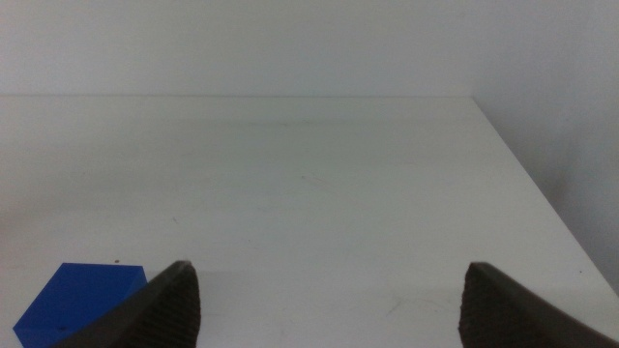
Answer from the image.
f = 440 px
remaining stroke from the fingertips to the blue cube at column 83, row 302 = 9.9 centimeters
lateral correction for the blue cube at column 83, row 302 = Left
